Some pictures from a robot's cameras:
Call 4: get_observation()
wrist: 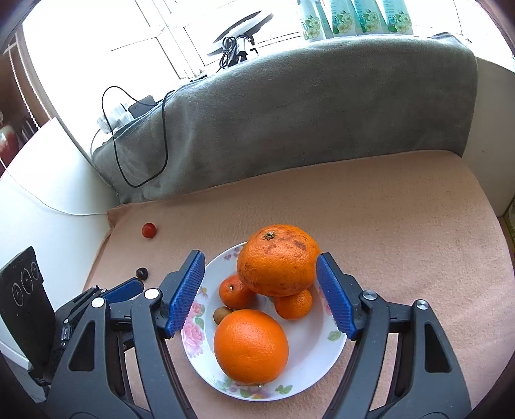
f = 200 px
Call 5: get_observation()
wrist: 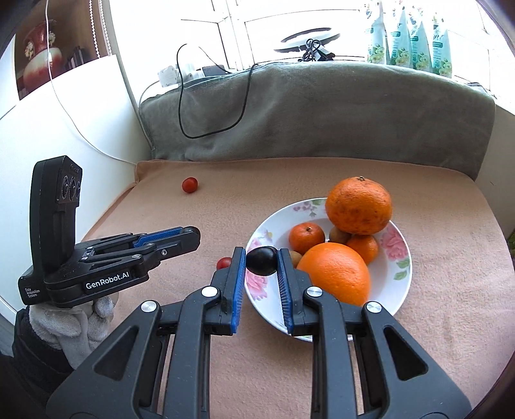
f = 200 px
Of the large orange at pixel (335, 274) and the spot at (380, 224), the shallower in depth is the large orange at pixel (335, 274).
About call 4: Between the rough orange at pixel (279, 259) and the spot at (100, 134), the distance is 22.7 in.
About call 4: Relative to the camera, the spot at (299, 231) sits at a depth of 6.5 in.
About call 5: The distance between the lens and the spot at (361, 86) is 9.5 in.
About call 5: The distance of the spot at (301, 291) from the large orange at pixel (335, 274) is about 2.6 in.
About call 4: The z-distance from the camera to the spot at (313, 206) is 10.4 in.
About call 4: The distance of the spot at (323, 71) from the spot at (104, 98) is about 17.4 in.
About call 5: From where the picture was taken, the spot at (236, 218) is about 11.9 in away.
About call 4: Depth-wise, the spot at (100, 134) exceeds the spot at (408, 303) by 10.4 in.
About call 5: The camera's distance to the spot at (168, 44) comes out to 18.2 in.
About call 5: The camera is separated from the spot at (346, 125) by 11.5 in.
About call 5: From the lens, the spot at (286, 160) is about 14.8 in away.
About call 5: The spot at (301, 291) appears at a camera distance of 3.2 in.
